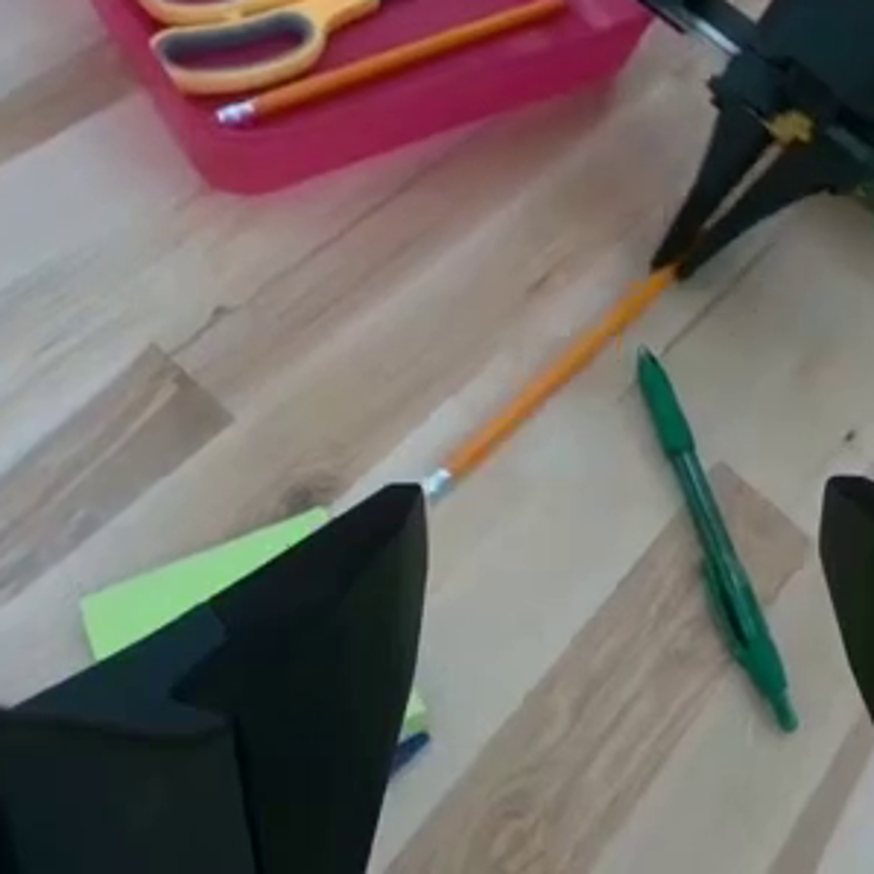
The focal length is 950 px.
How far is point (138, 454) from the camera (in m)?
0.309
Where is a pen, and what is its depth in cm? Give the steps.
Pixel: (729, 583)
Edge pixels: (637, 360), (784, 729)
Apparent size = √((784 - 637)² + (729 - 360)²) = 397 px
Real size ≈ 14.0 cm
Distance from the camera = focal length · real size / apparent size = 950 · 14.0 / 397 = 33.5 cm
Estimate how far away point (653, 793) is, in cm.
29.7
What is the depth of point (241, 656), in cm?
6.5
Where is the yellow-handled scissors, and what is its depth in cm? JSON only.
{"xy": [279, 7], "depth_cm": 39.8}
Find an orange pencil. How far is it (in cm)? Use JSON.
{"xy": [343, 80], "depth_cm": 39.3}
